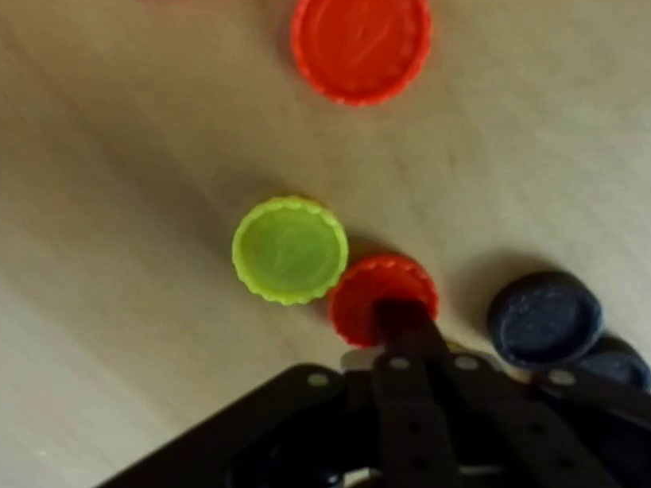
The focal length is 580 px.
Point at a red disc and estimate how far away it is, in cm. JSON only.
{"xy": [354, 303], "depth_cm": 16.6}
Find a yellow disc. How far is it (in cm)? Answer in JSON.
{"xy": [289, 251], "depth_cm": 15.9}
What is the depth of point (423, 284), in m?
0.16
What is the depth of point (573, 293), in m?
0.16
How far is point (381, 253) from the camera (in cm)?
16.5
